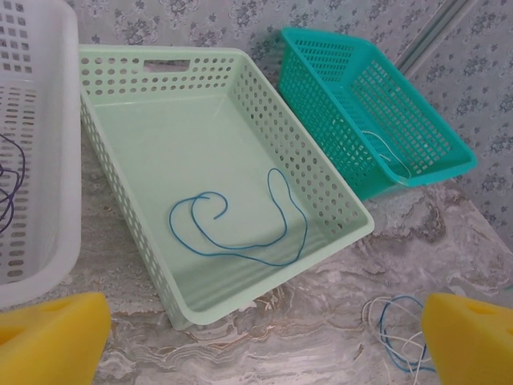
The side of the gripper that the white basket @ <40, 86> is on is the left.
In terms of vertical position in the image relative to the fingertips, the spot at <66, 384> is further down.
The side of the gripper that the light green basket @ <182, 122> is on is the left.
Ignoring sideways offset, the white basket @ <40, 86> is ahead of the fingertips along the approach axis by 13 inches.
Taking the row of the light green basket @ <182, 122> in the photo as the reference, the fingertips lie below it.
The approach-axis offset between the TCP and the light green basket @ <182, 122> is 15 inches.
